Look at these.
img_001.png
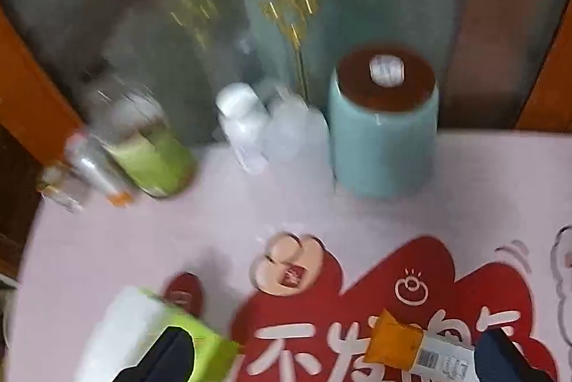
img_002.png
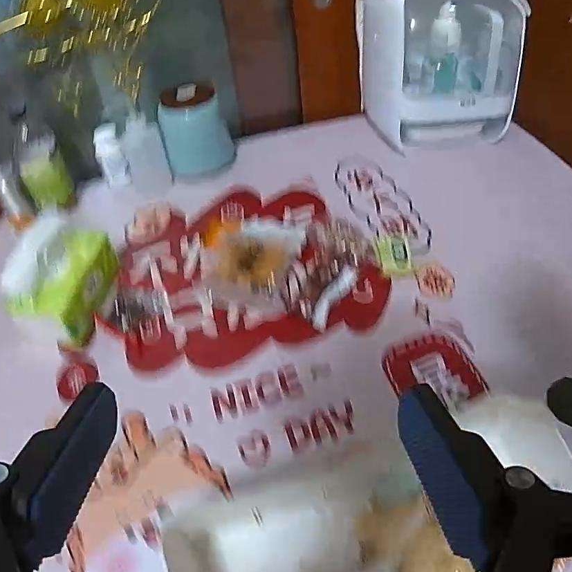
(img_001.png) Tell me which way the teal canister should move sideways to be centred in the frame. left
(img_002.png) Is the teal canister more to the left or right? left
